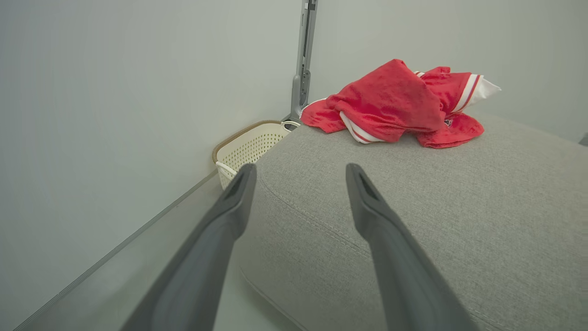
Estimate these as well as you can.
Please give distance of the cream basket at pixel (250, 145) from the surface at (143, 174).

Roughly 346 mm

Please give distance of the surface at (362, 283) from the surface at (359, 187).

Roughly 196 mm

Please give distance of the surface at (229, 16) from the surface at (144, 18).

Roughly 211 mm

